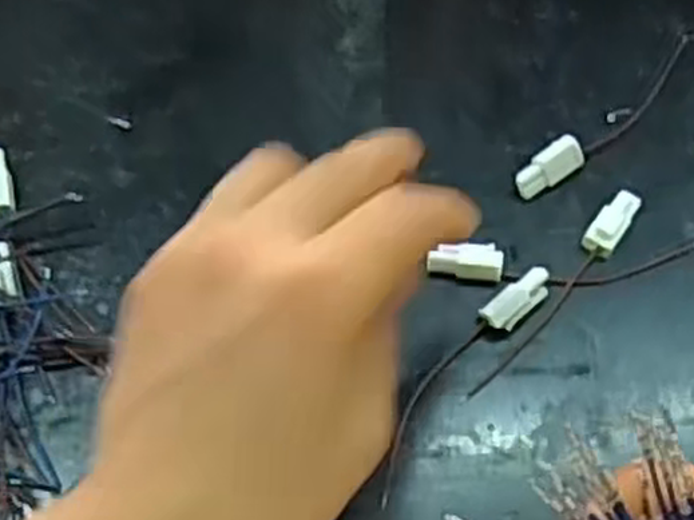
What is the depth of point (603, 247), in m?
0.33
